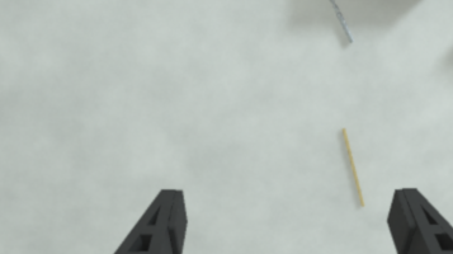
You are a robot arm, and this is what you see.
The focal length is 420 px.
**Question:** What's the lateral misalignment of the drill bit @ column 336, row 10 relative to the jaws?
**Answer:** 5.5 centimetres right

**Question:** Is the gripper going to be short of the driver bit @ column 353, row 167 even after moving 40 centimetres in the direction it points?
**Answer:** No

**Question:** How much lateral travel brings the tool tip in line with the driver bit @ column 353, row 167?
**Answer:** 8.0 centimetres right

**Question:** How far ahead of the fingertips is the drill bit @ column 336, row 10, measured along the gripper's pointing direction?
**Answer:** 23.9 centimetres

